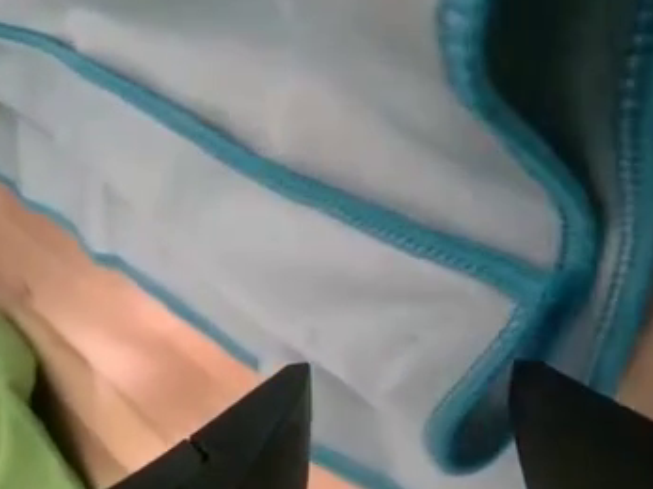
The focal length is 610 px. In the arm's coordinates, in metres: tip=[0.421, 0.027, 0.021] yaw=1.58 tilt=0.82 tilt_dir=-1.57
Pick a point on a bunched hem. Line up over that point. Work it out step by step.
Bunched hem: at (546, 324)
Spot straight below the gripper: (482, 351)
Offset right in the image: about 0.013 m
Offset up in the image: about 0.010 m
Image right, in the arm's axes = (cos(yaw), sin(yaw)) = (cos(1.58), sin(1.58)) = (-0.009, 1.000)
Image up, in the arm's axes = (-sin(yaw), cos(yaw)) = (-1.000, -0.009)
Move = offset right * image right + offset up * image up = 0.013 * (-0.009, 1.000) + 0.010 * (-1.000, -0.009) = (-0.010, 0.013) m
Target = tip + move = (0.421, 0.027) + (-0.010, 0.013) = (0.411, 0.040) m
Length of the move = sqrt((-0.010)^2 + 0.013^2) = 0.016 m
Lined up to begin with (within 0.02 m)? 0.016 < 0.02, so yes
